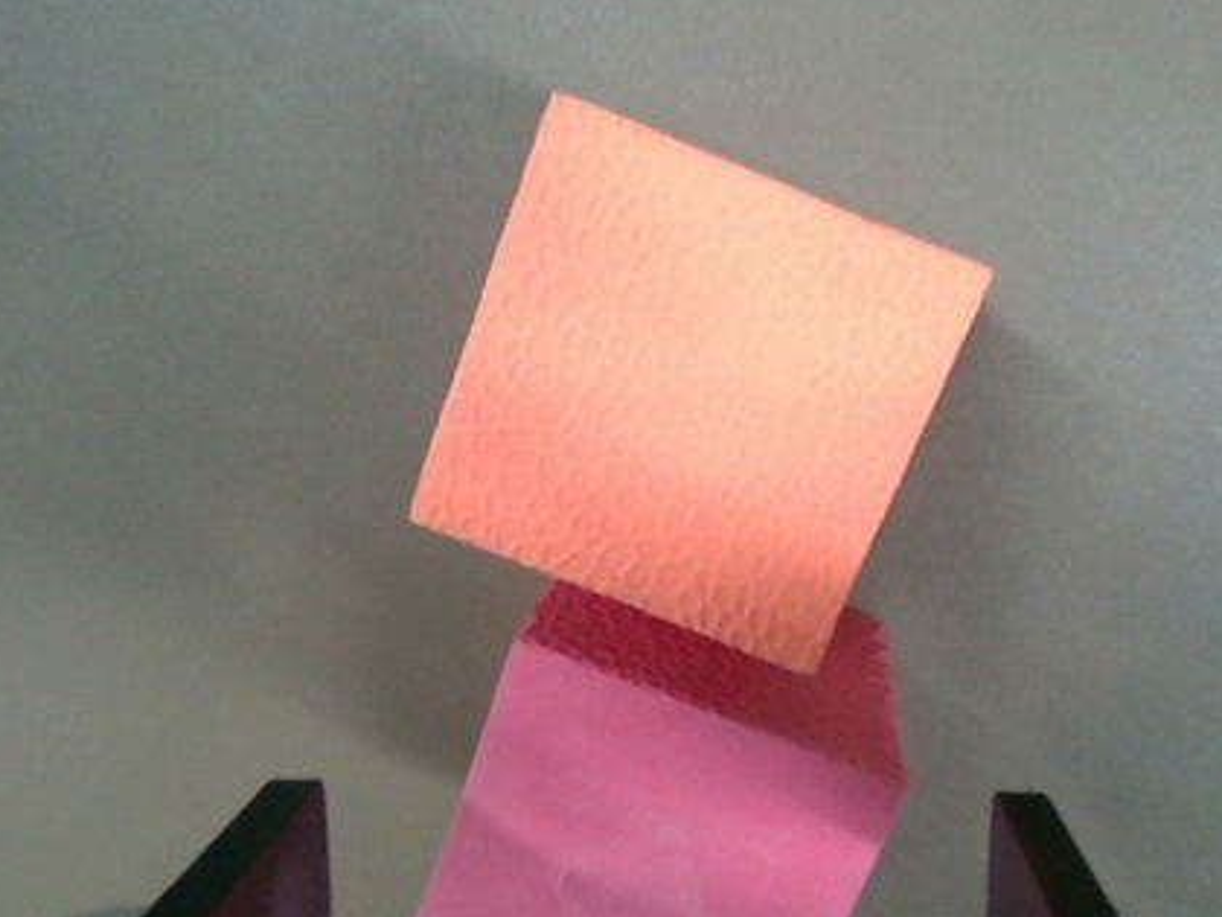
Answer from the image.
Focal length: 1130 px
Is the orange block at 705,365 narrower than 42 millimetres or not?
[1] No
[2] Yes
1
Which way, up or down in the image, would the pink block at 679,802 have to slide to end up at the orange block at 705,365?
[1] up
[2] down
1
